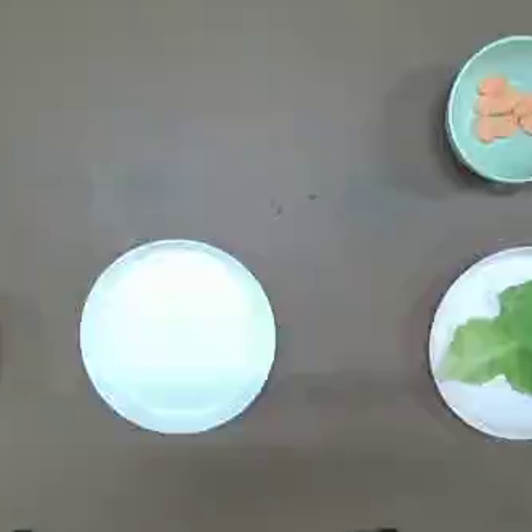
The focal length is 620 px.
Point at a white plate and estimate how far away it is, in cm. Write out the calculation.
Location: (492, 406)
Edges: (526, 247), (526, 438)
Apparent size = 438 − 247 = 191 px
Real size ≈ 18.4 cm
Distance from the camera = focal length × real size / apparent size = 620 × 18.4 / 191 = 59.7 cm
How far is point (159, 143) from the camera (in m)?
0.580
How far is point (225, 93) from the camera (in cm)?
57.4
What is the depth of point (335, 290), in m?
0.598
